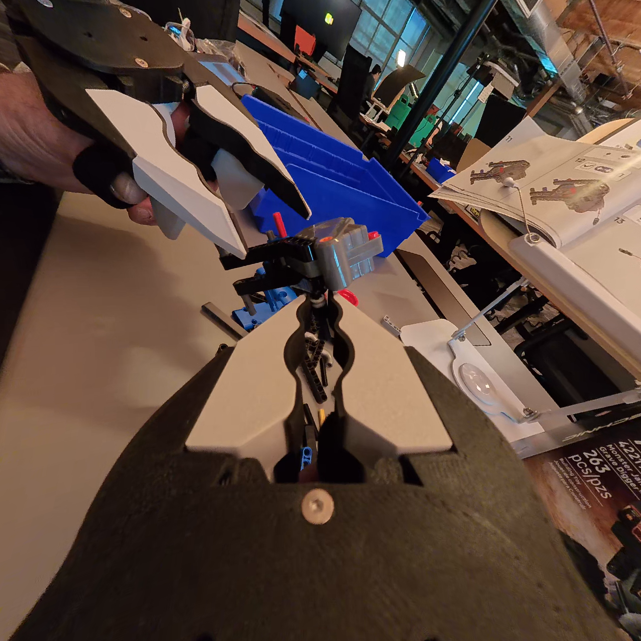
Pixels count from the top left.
the spot at pixel x=49, y=148 distance from lens = 16.4 cm.
the spot at pixel x=608, y=147 z distance from camera = 28.7 cm.
foreground pick, the spot at pixel x=105, y=192 vs the spot at pixel x=440, y=440 = The spot at pixel x=440, y=440.
the spot at pixel x=611, y=8 depth (from camera) = 408.7 cm.
